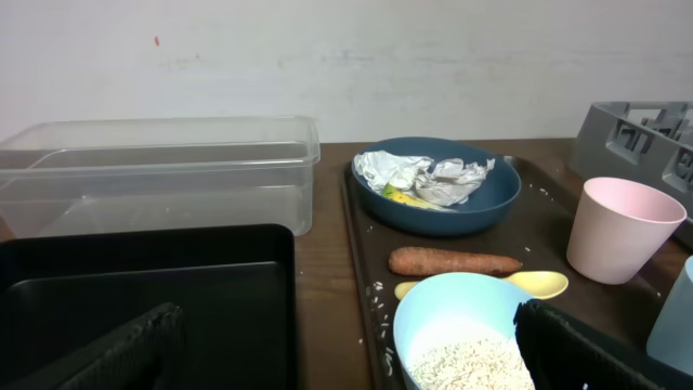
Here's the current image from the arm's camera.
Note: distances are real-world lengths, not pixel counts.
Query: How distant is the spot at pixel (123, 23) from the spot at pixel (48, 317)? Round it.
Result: ~0.41 metres
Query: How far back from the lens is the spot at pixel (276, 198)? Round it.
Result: ~0.36 metres
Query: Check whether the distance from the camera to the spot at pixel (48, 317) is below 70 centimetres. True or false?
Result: True
